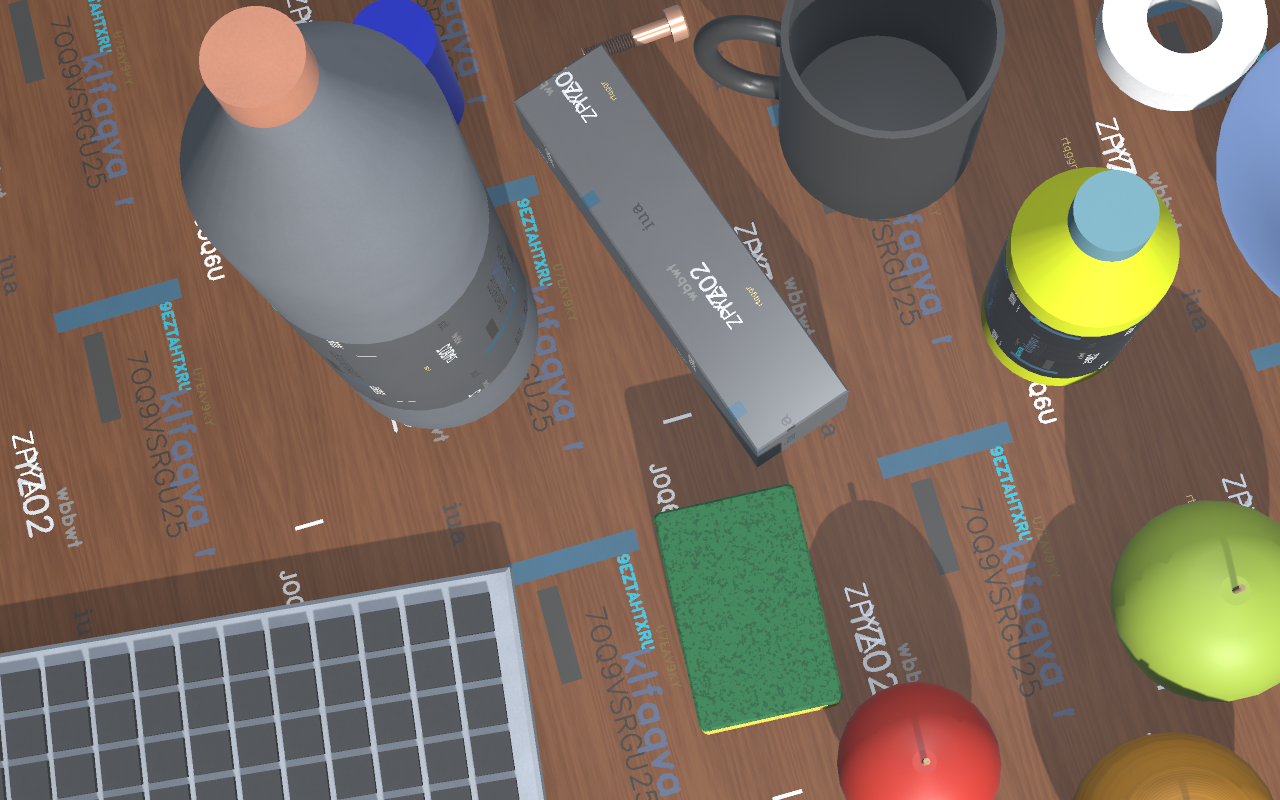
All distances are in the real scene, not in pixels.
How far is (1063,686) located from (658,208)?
258mm

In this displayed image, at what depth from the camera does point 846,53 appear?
0.85 m

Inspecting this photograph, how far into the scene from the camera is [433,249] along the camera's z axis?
24.40 inches

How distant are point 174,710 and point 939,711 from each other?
0.31 m

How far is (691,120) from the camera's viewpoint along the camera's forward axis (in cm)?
84.8

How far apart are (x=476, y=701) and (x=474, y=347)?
152mm

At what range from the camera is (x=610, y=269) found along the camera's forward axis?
0.84m

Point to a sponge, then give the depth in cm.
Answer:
(747, 609), 76.7 cm

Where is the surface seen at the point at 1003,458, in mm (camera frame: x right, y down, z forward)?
(153, 25, 809)

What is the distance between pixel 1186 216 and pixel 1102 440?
0.10 meters

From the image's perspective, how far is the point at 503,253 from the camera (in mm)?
720

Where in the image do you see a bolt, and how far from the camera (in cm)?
(649, 32), 84.6 cm

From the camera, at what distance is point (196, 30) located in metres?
0.87

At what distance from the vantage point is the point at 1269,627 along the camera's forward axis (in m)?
0.72

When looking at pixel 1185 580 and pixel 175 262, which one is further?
pixel 175 262

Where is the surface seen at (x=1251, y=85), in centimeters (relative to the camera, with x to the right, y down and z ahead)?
(25.9, -13.3, 81.5)

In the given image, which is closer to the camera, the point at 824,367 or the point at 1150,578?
the point at 1150,578

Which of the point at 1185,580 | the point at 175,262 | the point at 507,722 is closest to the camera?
the point at 1185,580

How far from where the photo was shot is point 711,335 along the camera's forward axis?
2.589 feet
